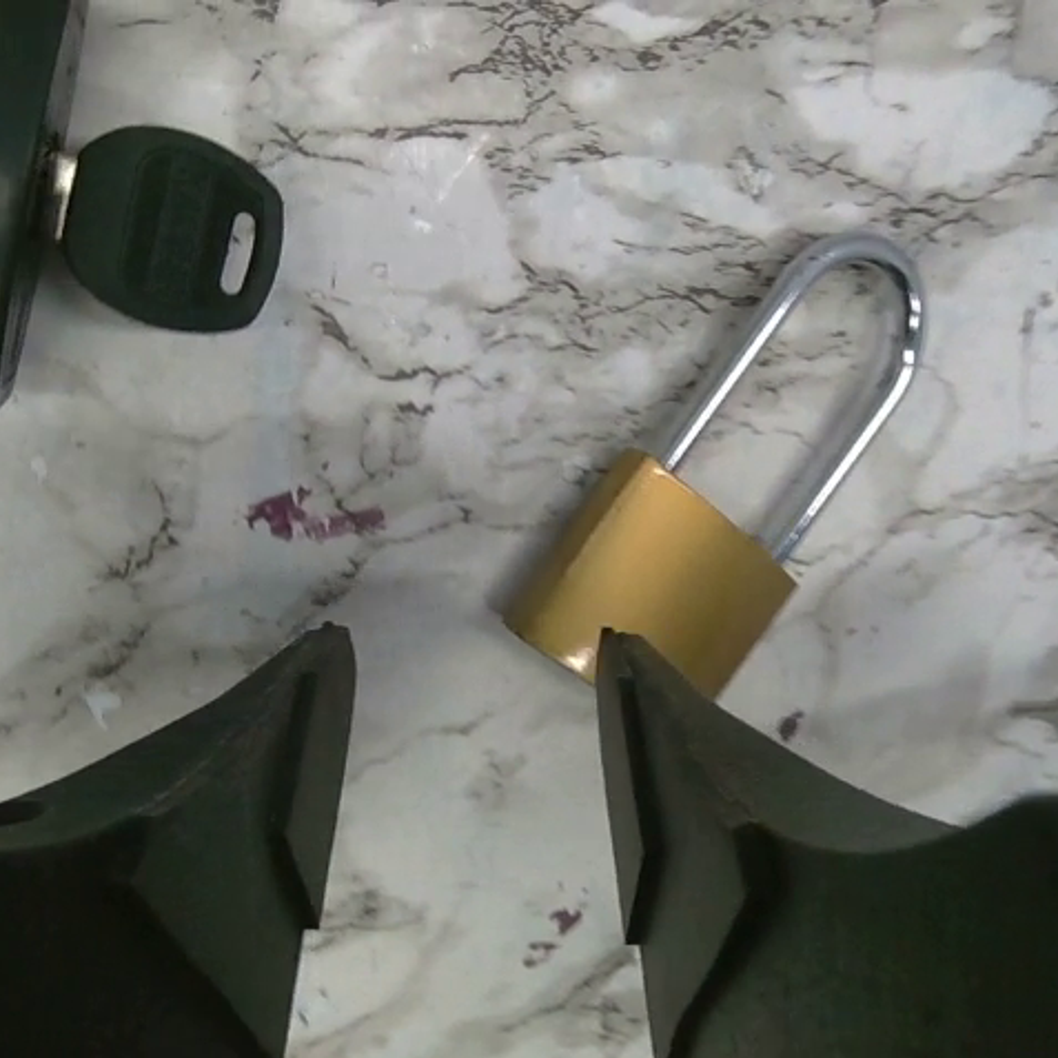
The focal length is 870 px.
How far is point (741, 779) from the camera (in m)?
0.083
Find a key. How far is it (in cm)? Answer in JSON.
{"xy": [158, 200], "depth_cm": 11.7}
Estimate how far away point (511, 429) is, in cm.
17.2
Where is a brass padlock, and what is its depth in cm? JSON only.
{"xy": [646, 564], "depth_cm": 17.8}
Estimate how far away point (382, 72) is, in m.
0.141
